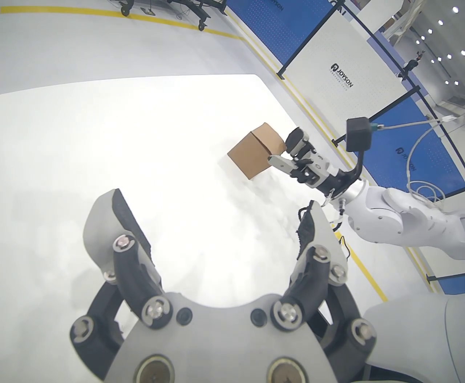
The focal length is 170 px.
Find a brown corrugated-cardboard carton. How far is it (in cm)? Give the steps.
Pixel: (251, 155)
Edge pixels: (238, 167), (277, 134)
Apparent size = √((277 − 238)² + (167 − 134)²) = 51 px
Real size ≈ 11.4 cm
Distance from the camera = focal length × real size ÷ apparent size = 170 × 11.4 ÷ 51 = 38.0 cm
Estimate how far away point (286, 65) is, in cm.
266.4
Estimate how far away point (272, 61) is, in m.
2.771
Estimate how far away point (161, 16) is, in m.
1.708
